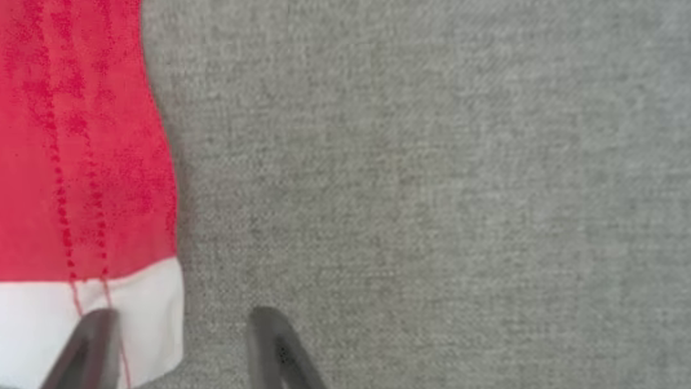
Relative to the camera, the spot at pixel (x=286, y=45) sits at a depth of 11.4 cm.
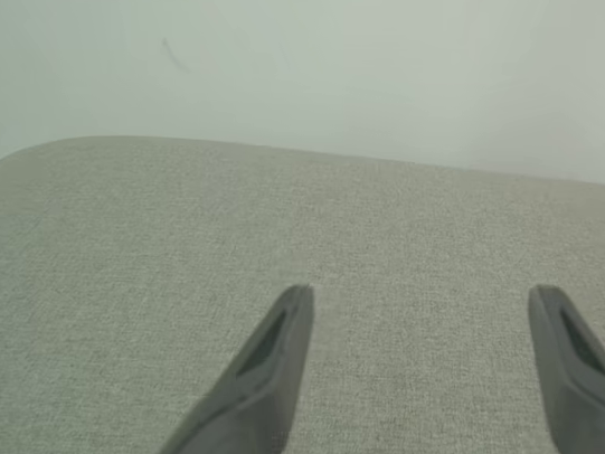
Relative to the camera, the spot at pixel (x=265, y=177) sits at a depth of 41.9 cm.
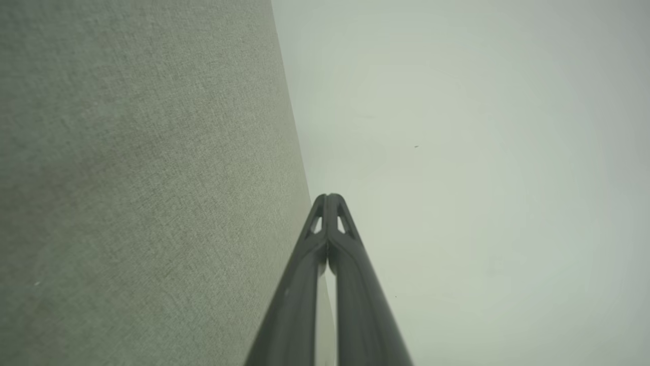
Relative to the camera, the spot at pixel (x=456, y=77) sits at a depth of 48.8 cm.
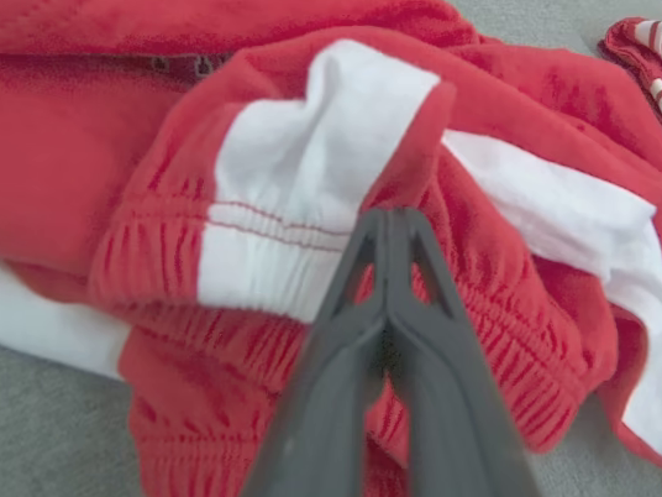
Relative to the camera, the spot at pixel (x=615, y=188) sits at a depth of 14.1 cm.
